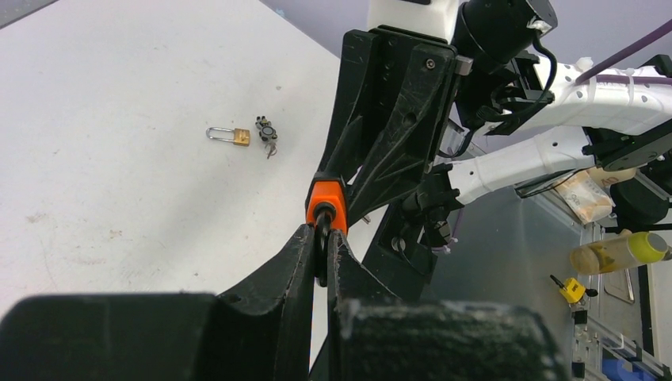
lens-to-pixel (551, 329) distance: 738mm.
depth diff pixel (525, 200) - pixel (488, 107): 566mm.
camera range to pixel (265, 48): 732mm.
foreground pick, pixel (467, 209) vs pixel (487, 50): Pixel (487, 50).
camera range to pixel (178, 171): 559mm.
